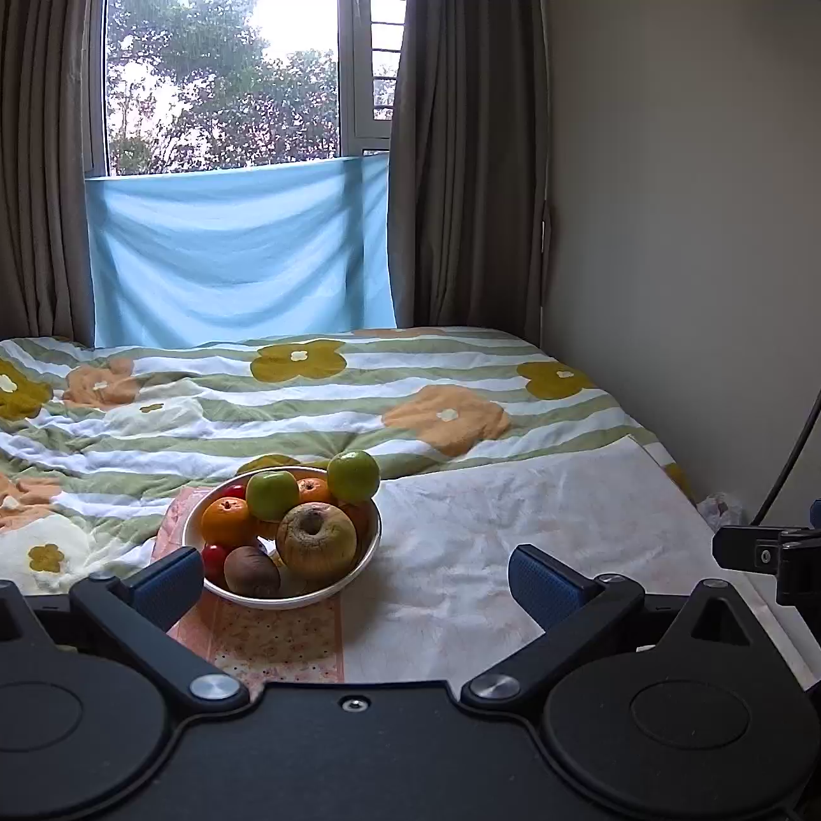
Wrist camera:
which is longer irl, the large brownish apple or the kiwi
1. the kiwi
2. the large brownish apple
2. the large brownish apple
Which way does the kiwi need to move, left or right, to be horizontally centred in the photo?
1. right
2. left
1. right
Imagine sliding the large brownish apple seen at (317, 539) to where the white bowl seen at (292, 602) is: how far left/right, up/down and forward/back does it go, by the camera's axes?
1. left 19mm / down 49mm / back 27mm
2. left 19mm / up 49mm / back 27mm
1. left 19mm / down 49mm / back 27mm
